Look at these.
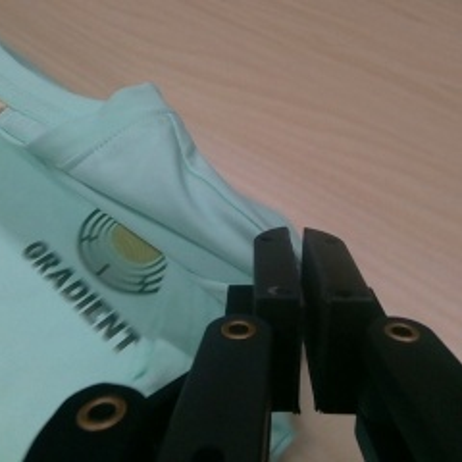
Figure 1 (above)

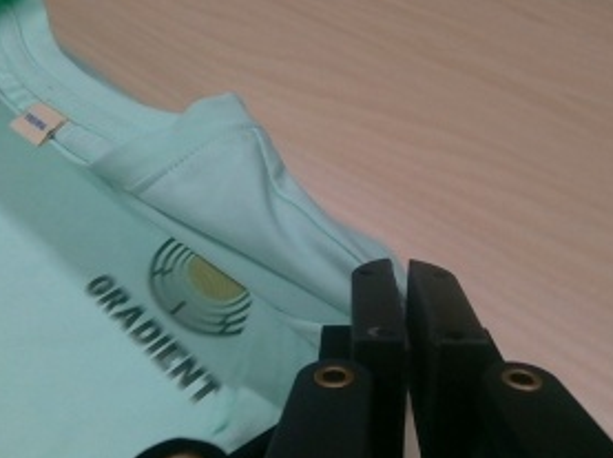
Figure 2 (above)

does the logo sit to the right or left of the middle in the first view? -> left
